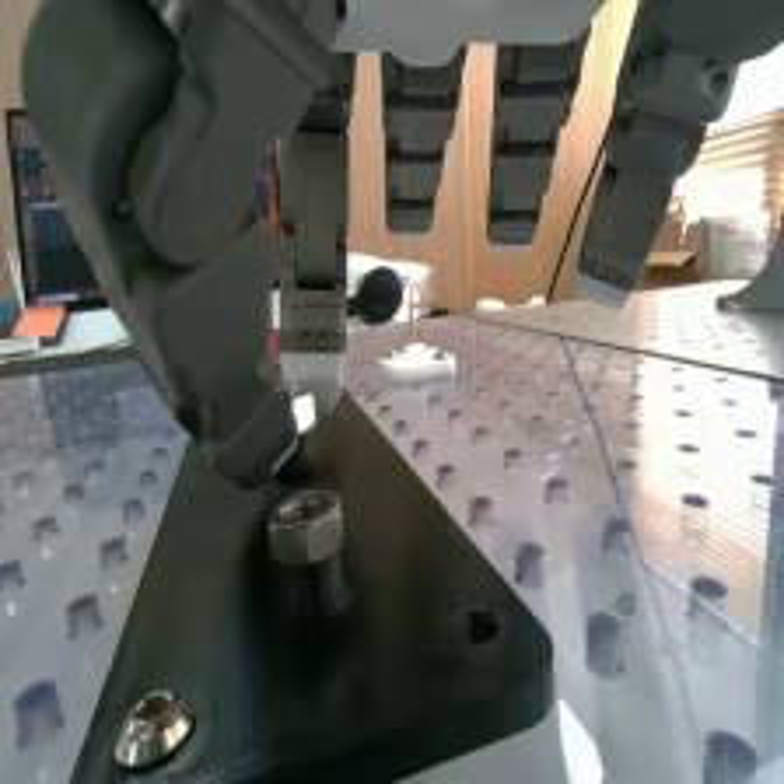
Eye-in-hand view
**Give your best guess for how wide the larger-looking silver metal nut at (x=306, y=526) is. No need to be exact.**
12 millimeters

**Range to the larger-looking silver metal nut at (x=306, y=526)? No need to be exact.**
82 millimeters

